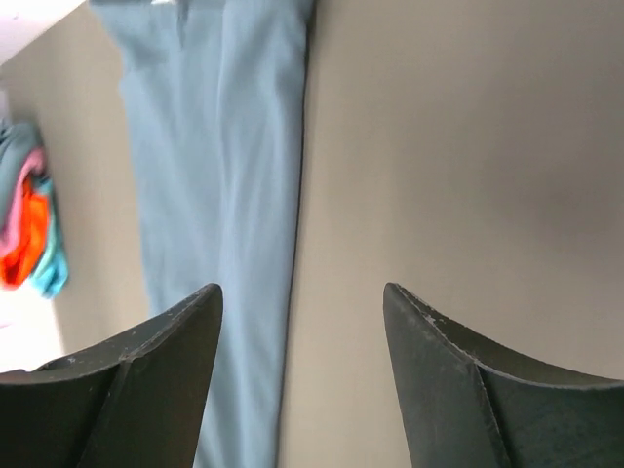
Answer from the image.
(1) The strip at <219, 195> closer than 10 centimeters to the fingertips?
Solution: No.
